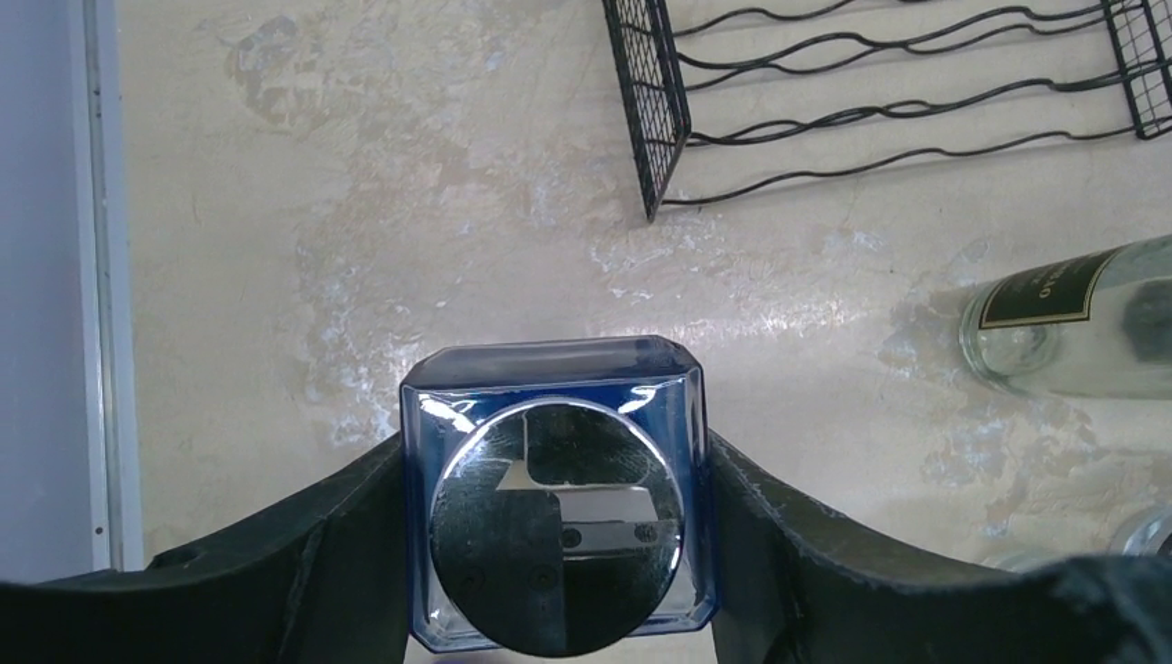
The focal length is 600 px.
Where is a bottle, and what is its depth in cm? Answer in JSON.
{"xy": [1067, 324], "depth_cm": 30.8}
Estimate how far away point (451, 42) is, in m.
0.405
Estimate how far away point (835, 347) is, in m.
0.399
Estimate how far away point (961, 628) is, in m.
0.046
